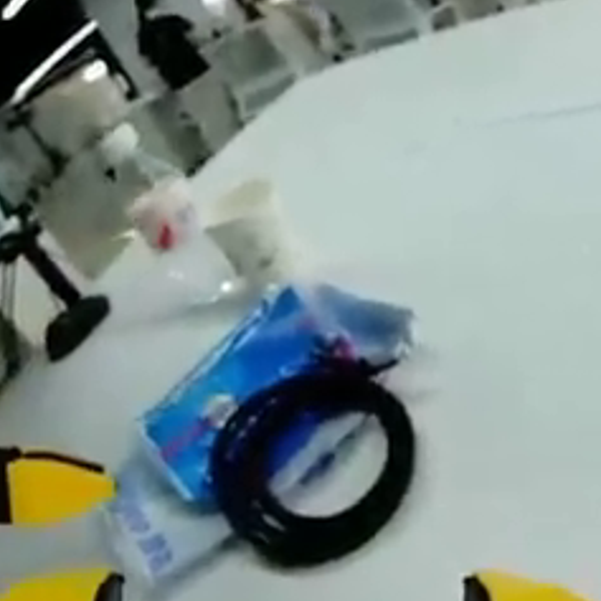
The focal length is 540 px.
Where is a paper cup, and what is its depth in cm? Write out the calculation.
Location: (244, 221)
Edges: (220, 246), (282, 225)
Apparent size = √((282 − 220)² + (246 − 225)²) = 65 px
Real size ≈ 5.0 cm
Distance = focal length × real size / apparent size = 540 × 5.0 / 65 = 41.5 cm
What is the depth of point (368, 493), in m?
0.231
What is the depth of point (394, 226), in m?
0.431
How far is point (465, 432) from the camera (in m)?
0.246
